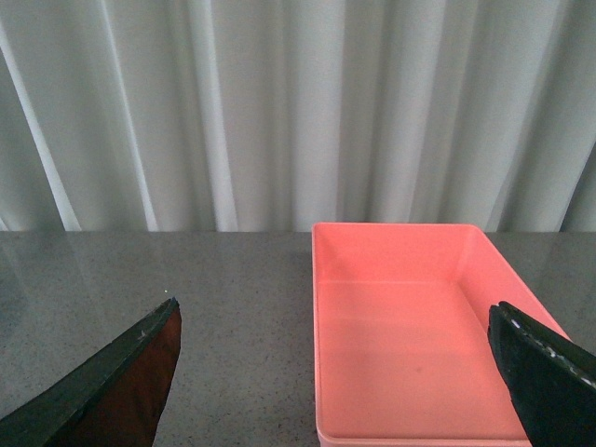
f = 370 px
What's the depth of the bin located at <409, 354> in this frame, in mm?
About 442 millimeters from the camera.

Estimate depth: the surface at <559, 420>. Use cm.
The camera is 7.6 centimeters from the surface at <559, 420>.

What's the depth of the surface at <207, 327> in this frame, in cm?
The surface at <207, 327> sits about 49.2 centimeters away.

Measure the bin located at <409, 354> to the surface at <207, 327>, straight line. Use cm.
~25.9 centimeters

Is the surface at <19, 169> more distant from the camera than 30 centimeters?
Yes

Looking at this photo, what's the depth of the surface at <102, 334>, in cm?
Around 48.0 centimeters.

